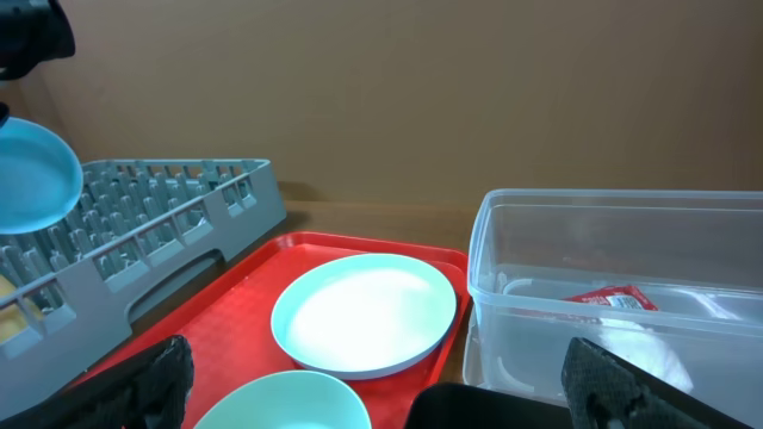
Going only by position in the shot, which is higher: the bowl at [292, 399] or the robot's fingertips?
In the shot, the robot's fingertips appear higher than the bowl at [292, 399].
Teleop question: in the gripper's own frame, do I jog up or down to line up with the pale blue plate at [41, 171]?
You'd move down.
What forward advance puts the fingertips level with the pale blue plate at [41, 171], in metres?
Around 0.284 m forward.
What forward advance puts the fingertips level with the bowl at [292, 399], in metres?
Around 0.124 m forward.
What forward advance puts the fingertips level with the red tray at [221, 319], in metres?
Around 0.261 m forward.
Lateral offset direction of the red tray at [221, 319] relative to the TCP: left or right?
It's left for the red tray at [221, 319].
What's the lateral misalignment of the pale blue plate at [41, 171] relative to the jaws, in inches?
Maybe 13.1 in to the left.
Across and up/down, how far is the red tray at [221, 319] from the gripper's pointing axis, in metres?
Shift 0.173 m to the left and 0.210 m down.
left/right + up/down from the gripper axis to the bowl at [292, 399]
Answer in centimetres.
Aligning the claw with the bowl at [292, 399] in the gripper's frame takes 6.2 cm to the left and 16.7 cm down.
